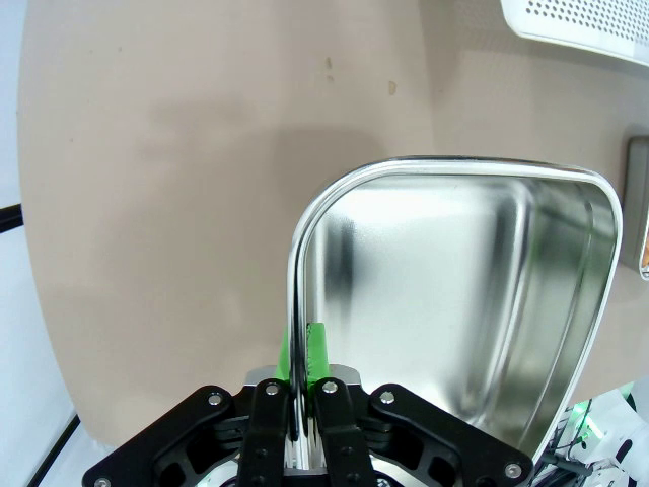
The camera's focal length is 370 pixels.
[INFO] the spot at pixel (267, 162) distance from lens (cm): 31
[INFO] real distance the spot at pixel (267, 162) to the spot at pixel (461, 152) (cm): 18
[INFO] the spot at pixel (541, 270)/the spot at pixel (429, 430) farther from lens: spot at pixel (541, 270)
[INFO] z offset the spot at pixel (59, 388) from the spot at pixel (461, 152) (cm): 72
